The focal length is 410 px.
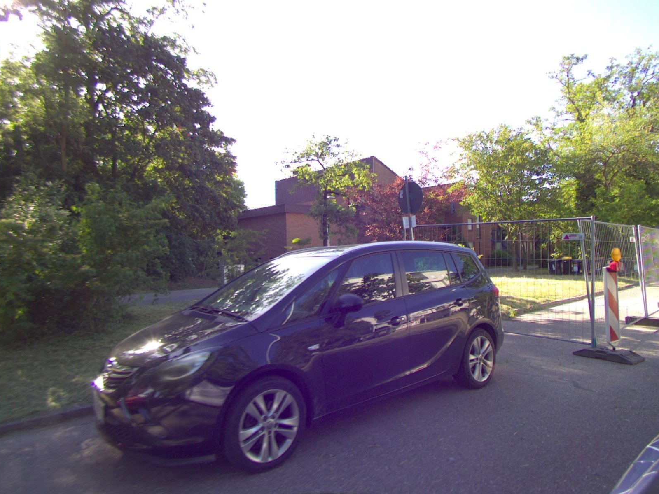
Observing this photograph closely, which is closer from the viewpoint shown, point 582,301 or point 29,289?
point 29,289

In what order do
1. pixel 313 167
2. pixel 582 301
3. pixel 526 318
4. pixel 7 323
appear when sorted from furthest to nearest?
pixel 313 167 → pixel 582 301 → pixel 526 318 → pixel 7 323

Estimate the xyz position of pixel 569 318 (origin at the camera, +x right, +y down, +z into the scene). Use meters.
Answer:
(5.31, 1.52, 9.03)

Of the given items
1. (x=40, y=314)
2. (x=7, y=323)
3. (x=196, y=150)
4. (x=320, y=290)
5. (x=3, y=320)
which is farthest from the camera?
(x=196, y=150)

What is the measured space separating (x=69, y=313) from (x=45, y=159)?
1203 cm

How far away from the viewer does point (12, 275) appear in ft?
19.6

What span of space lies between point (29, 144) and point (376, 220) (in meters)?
16.1

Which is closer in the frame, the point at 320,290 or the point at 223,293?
the point at 223,293

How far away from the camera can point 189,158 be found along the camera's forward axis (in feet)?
64.8

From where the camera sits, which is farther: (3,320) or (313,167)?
(313,167)

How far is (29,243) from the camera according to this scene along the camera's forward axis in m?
6.07

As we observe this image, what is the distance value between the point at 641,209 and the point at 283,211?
20509 mm

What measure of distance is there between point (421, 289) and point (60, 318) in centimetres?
711

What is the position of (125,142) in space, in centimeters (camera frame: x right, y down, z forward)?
(-819, -403, 1644)

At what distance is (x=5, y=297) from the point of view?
231 inches

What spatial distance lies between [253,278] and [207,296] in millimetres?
704

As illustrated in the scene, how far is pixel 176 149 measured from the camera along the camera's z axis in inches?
678

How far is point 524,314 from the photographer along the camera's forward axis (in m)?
9.94

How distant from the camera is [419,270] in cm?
420

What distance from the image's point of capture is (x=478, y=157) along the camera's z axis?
2606cm

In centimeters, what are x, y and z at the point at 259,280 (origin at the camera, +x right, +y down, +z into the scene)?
(-66, 30, 388)

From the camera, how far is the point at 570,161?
25.2 m

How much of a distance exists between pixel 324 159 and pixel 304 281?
11.2m
